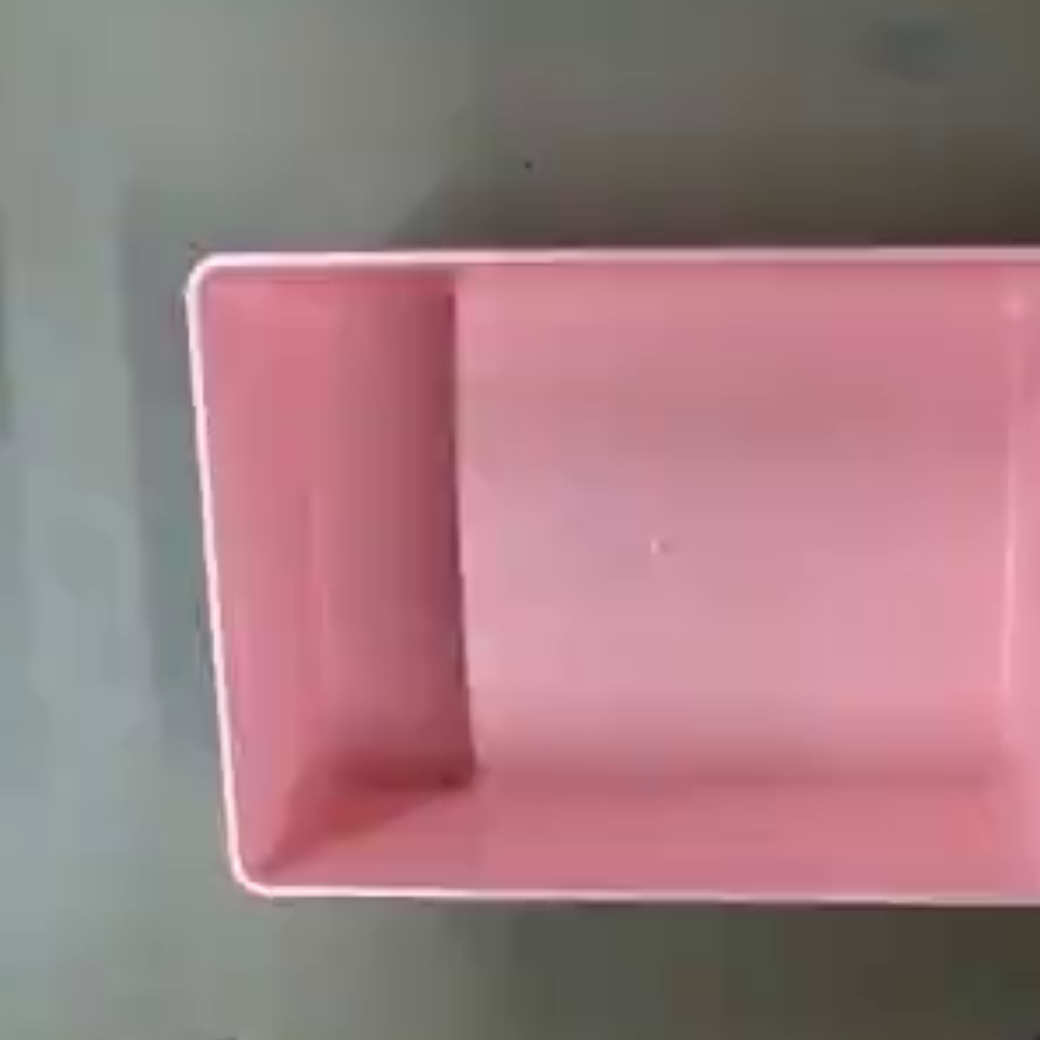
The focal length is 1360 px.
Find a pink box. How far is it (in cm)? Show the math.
Position in the image: (646, 576)
Endpoints: (642, 253), (642, 898)
Size in the image = 898 - 253 = 645 px
Physical size ≈ 26.2 cm
Depth = focal length × physical size / size in the image = 1360 × 26.2 / 645 = 55.2 cm
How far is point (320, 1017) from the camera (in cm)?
64.0
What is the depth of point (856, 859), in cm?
53.2
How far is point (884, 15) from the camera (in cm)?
54.6
